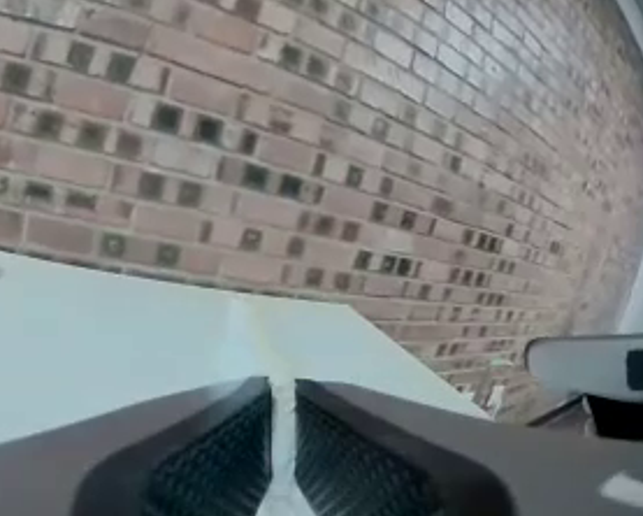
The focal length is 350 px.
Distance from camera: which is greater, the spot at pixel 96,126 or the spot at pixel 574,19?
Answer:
spot at pixel 574,19
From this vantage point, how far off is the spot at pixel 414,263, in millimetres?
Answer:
932
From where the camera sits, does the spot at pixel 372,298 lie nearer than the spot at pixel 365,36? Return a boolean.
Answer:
False
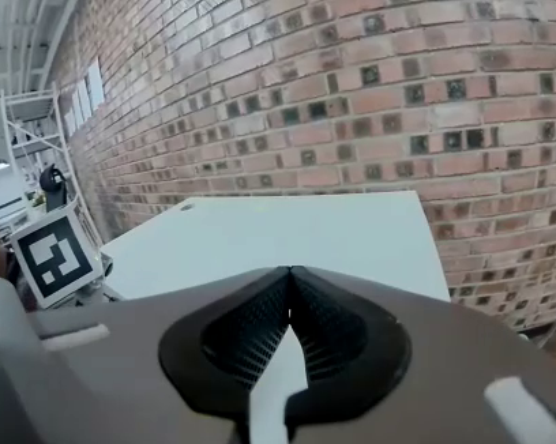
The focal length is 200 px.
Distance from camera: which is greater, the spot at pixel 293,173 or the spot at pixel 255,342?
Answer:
spot at pixel 293,173
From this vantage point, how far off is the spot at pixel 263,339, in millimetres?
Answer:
98
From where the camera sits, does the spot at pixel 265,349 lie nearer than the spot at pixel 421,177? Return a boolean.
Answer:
True
